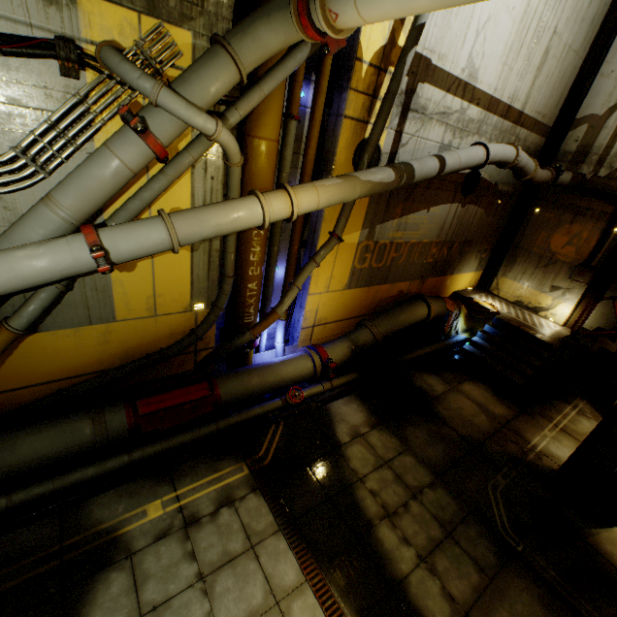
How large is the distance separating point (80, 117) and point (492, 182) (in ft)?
37.3

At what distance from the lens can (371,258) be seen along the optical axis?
8833 millimetres

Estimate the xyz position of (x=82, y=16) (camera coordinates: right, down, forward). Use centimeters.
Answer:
(-269, -348, 369)

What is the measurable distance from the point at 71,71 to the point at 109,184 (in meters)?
1.37

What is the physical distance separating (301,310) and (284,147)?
13.1 feet

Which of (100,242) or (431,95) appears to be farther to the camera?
(431,95)

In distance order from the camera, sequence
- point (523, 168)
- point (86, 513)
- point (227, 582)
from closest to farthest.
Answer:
1. point (227, 582)
2. point (86, 513)
3. point (523, 168)

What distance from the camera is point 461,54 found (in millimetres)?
7152

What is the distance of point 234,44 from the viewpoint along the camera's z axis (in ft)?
13.3

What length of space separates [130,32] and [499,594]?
9.45 meters

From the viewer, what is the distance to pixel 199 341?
6.88m

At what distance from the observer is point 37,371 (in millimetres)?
5282

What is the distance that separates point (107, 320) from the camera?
553 centimetres

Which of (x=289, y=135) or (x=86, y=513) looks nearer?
(x=86, y=513)

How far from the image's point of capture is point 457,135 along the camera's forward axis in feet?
27.5

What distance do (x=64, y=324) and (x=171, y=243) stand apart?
8.49 ft

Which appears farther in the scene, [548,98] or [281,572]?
[548,98]

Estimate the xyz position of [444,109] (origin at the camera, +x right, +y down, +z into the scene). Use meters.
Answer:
(3.36, -4.93, 7.68)

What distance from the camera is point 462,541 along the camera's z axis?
529 centimetres

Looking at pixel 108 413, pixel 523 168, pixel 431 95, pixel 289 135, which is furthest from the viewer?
pixel 523 168

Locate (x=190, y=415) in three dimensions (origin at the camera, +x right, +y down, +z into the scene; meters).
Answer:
(-2.25, 2.04, 5.91)

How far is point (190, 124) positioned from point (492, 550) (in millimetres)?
8080

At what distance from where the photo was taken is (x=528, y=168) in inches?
353
